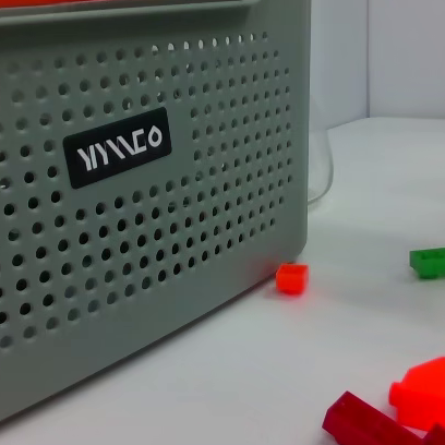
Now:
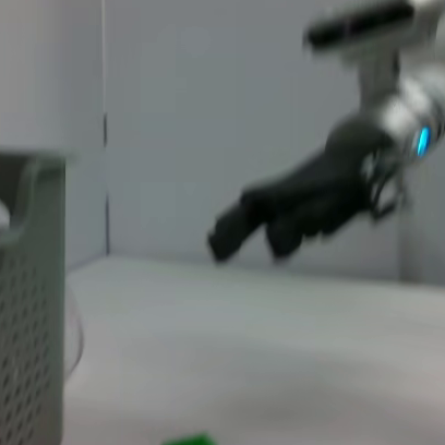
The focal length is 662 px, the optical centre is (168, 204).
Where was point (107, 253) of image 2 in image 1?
[367, 116]
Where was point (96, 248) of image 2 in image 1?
[355, 109]
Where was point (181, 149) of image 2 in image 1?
out of view
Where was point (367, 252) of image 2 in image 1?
out of view
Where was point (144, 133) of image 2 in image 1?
out of view
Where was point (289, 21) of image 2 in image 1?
out of view
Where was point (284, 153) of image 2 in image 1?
out of view
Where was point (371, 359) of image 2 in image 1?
out of view
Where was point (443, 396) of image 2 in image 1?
out of view
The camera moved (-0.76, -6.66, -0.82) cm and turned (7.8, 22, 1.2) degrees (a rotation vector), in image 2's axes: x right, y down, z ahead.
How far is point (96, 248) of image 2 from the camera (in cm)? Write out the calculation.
Match in image 1: (355, 109)
Lens distortion: small
Corrected for the turn = (355, 109) rotated by (-7.8, -22, -1.2) degrees = (94, 201)
Shift in y = 201 − 248 = -47 px
Pixels from centre = 201 − 204 = -3 px
Depth = (focal length × move down − pixels from centre × move ahead) / shift = (662 × (-6.66) − (-3) × (-0.82)) / (-47) = (-4408.92 − 2.46) / (-47) = -4411.38 / (-47) = 93.9 cm
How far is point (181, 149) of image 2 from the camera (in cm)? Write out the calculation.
Match in image 1: out of view, so can't triangulate
Estimated depth ≈ 90.3 cm
